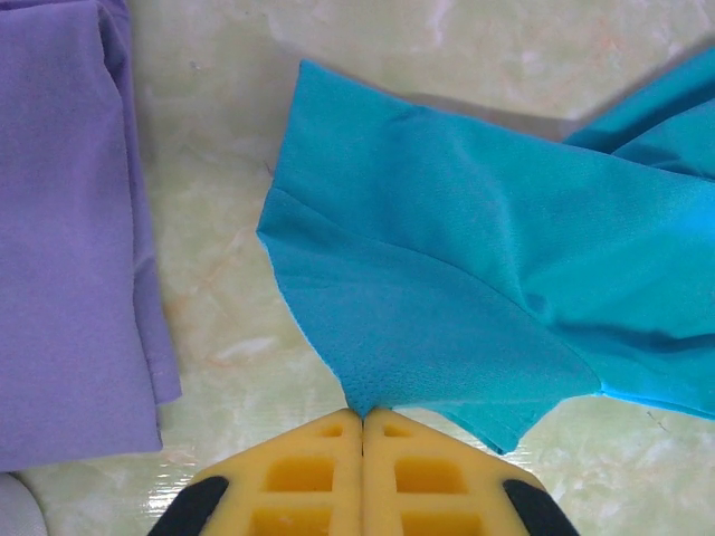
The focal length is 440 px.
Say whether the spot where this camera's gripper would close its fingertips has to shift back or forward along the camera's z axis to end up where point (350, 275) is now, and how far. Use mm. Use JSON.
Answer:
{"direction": "forward", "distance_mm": 76}

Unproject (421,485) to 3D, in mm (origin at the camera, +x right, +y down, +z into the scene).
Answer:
(11, 36, 72)

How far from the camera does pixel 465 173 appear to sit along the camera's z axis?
0.21m

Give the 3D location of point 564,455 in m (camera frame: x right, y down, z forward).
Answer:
(0.122, 0.110, 0.256)

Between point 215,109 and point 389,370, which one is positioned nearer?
point 389,370

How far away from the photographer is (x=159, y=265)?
210mm

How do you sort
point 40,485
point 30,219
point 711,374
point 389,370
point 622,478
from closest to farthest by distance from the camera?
point 389,370, point 30,219, point 40,485, point 711,374, point 622,478

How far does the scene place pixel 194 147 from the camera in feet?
0.69

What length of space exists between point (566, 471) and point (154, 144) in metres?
0.29

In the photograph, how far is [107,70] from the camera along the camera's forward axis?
0.18m

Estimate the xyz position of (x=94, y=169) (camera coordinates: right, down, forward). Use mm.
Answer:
(-106, -40, 175)

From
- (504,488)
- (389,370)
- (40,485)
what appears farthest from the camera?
(40,485)

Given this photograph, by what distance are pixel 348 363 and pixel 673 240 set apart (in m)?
0.19

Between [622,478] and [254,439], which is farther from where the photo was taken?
[622,478]

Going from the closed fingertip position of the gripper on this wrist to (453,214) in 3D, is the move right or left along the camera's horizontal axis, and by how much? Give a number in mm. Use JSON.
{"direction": "right", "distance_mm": 44}

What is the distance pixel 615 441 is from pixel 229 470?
0.27m

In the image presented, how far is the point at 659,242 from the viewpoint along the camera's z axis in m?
0.21

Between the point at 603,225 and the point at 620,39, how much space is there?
0.412ft

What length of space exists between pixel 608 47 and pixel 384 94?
0.471 feet

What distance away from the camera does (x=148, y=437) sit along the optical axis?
0.636 ft

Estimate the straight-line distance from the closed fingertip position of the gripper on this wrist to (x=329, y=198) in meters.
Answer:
0.13

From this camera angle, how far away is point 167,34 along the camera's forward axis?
207 millimetres

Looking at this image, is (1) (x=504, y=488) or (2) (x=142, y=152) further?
(2) (x=142, y=152)

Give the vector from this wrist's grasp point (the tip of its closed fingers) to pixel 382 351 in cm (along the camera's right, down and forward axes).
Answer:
(0.6, -0.5, 3.6)

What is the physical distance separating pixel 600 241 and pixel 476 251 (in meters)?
0.06

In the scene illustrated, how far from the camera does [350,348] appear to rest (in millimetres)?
130

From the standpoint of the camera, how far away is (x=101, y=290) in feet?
0.59
